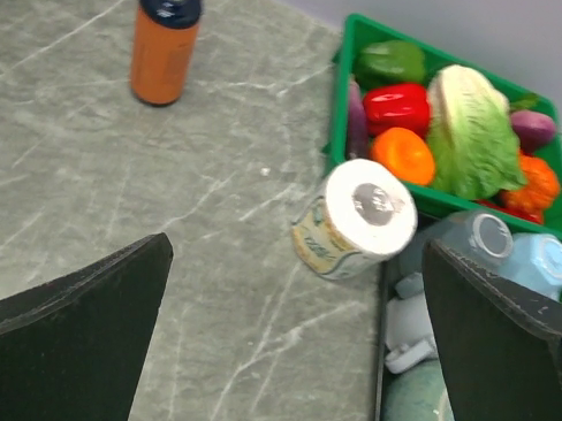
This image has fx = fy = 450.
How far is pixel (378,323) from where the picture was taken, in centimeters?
Close to 49.5 centimeters.
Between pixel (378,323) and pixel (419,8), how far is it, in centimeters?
roughly 42.7 centimeters
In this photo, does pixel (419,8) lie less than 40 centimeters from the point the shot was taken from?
no
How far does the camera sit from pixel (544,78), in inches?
It's roughly 26.1 inches from the lens.
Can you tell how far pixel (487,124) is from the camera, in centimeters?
51.8 centimeters.
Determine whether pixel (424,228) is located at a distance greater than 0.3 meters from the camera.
yes
